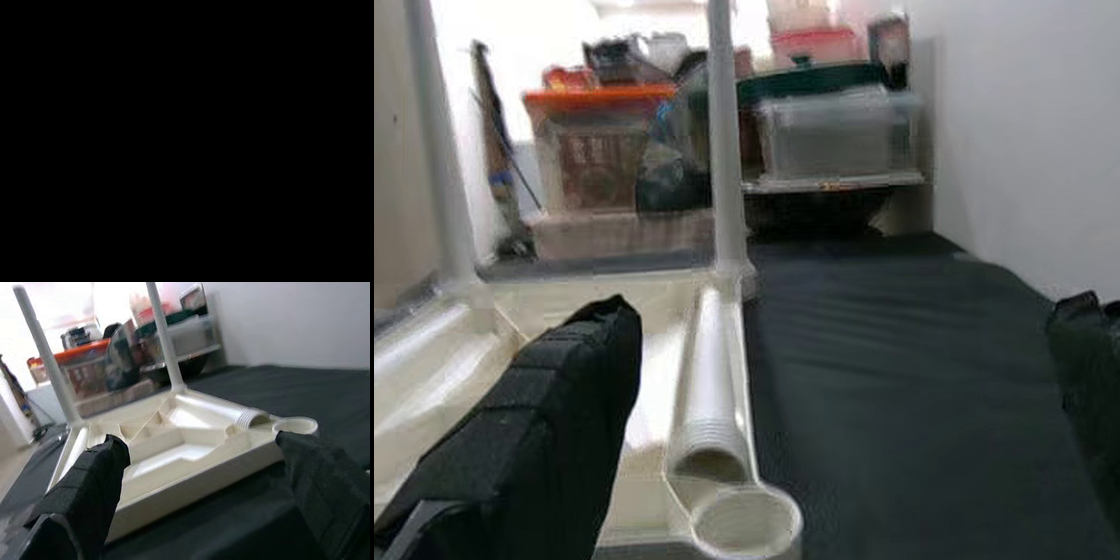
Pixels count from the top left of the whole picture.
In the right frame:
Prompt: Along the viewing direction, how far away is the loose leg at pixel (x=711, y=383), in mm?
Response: 430 mm

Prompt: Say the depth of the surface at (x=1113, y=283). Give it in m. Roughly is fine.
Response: 0.55 m

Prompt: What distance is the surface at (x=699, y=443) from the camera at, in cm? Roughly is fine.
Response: 34 cm

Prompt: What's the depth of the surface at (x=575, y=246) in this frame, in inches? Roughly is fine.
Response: 52 in

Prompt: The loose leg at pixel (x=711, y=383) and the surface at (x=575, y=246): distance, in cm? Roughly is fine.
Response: 96 cm

